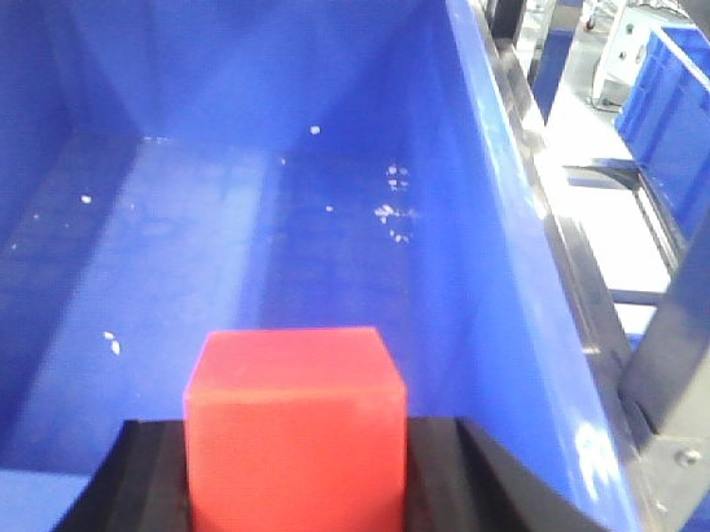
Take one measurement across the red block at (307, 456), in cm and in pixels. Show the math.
True span ~ 3.3 cm
Endpoints: (188, 460), (404, 453)
Apparent span = sqrt((404 - 188)**2 + (460 - 453)**2) = 216 px
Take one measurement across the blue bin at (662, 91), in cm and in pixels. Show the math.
True span ~ 24.7 cm
Endpoints: (662, 29), (662, 199)
Apparent span = 199 - 29 = 170 px
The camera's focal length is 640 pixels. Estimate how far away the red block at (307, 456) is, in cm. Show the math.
Distance = focal length * true span / apparent span = 640 * 3.3 / 216 = 9.8 cm
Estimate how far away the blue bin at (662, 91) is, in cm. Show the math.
Distance = focal length * true span / apparent span = 640 * 24.7 / 170 = 93.0 cm
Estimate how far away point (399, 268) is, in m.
0.498
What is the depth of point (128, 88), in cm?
58.3
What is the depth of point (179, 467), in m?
0.098
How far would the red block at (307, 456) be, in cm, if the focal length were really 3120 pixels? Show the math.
Distance = focal length * true span / apparent span = 3120 * 3.3 / 216 = 47.7 cm
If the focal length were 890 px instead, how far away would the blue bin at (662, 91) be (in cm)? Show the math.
Distance = focal length * true span / apparent span = 890 * 24.7 / 170 = 129.3 cm
